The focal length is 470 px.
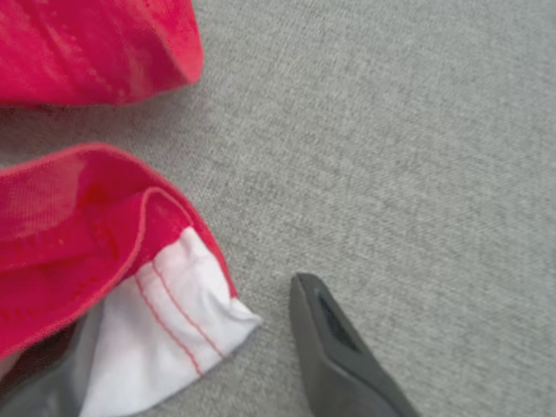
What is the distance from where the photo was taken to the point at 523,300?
0.398 ft

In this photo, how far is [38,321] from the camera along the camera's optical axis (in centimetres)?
6.7

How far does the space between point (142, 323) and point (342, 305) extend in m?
0.045

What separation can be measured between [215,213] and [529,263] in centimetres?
8.0

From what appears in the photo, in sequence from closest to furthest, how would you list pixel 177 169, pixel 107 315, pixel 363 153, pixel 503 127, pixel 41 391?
pixel 41 391, pixel 107 315, pixel 177 169, pixel 363 153, pixel 503 127

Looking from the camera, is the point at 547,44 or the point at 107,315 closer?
the point at 107,315

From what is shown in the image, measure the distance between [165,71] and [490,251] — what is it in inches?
3.57

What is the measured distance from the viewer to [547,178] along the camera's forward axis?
14.8cm

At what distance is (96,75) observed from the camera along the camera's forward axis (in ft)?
0.277

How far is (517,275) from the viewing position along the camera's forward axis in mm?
125

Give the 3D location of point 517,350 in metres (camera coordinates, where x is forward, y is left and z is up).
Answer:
(0.113, -0.053, -0.032)

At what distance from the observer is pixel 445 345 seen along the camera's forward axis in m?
0.109

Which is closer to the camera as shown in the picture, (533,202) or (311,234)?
(311,234)

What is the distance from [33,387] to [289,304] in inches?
2.14

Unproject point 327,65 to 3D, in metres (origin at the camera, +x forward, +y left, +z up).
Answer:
(0.150, -0.014, 0.043)

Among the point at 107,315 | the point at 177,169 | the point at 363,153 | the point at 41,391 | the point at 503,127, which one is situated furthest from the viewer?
the point at 503,127

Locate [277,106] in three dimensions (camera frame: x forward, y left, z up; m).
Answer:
(0.136, 0.001, 0.028)

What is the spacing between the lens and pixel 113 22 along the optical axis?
0.264 ft

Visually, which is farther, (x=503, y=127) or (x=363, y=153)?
(x=503, y=127)

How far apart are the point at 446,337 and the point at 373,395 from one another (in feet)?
0.137

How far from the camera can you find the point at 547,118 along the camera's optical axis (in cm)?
16.5

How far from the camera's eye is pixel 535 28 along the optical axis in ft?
0.650

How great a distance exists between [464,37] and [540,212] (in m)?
0.073
